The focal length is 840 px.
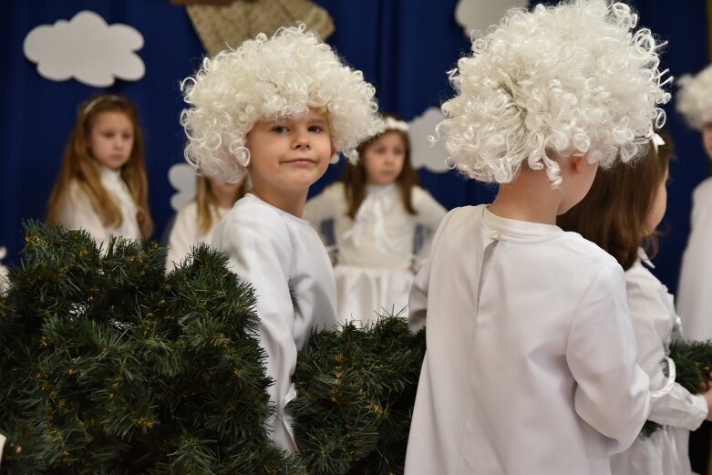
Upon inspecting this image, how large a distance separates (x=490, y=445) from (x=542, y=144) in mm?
600

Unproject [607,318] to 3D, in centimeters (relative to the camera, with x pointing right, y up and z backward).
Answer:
(46, -15, -154)

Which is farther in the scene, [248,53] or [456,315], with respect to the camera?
[248,53]

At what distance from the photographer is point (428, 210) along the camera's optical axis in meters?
4.86

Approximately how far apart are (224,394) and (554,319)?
637 millimetres

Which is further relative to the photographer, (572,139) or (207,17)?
(207,17)

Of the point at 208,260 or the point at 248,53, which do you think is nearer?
the point at 208,260

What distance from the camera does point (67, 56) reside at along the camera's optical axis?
496cm

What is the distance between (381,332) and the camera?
6.43 ft

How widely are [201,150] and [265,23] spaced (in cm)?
311

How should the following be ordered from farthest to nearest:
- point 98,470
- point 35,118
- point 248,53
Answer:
1. point 35,118
2. point 248,53
3. point 98,470

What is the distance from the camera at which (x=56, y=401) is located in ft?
4.94

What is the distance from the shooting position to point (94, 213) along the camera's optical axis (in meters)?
4.43

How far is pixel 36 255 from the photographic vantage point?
1.62m

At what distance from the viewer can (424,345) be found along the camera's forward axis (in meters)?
1.88

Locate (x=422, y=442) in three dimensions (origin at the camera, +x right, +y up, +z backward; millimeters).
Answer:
(137, -422, -1726)

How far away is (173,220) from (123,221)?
478 millimetres

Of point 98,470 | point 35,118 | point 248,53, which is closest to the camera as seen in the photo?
point 98,470

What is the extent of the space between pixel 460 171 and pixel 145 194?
3.26m

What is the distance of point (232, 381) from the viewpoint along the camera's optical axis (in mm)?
1572

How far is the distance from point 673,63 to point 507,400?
4.13 meters

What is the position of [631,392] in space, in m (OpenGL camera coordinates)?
(0.51, -0.29, -1.57)

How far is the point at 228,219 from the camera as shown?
2016 millimetres
